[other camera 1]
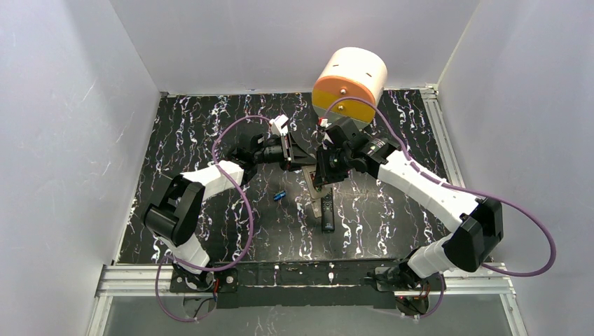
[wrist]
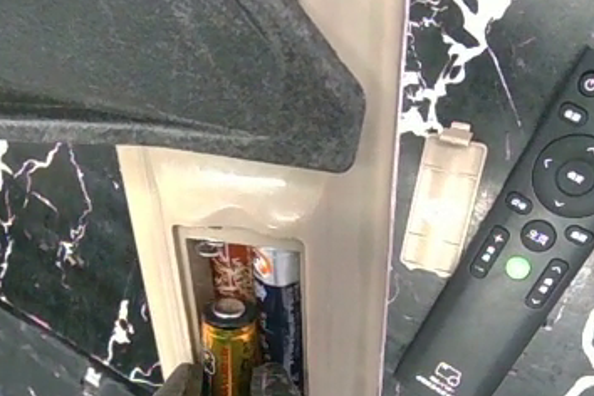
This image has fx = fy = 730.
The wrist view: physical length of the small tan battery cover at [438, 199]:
2.4 in
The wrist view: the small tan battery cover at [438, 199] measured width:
0.9 in
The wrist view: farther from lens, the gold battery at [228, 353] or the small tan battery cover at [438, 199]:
the small tan battery cover
